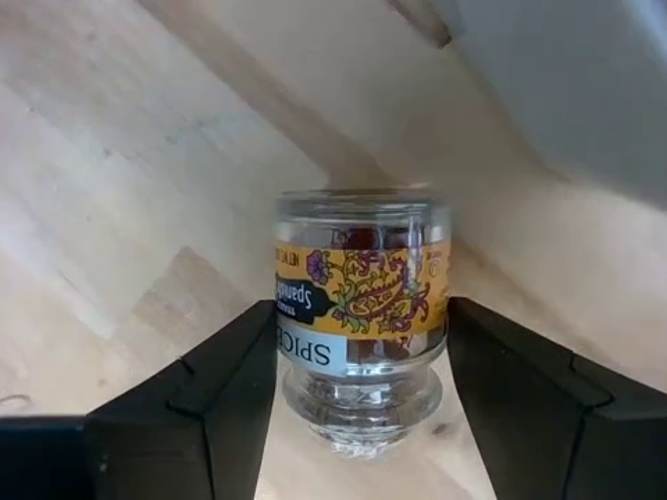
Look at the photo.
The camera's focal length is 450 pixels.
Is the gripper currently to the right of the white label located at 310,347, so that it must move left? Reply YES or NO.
YES
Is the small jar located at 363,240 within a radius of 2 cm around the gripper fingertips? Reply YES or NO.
NO
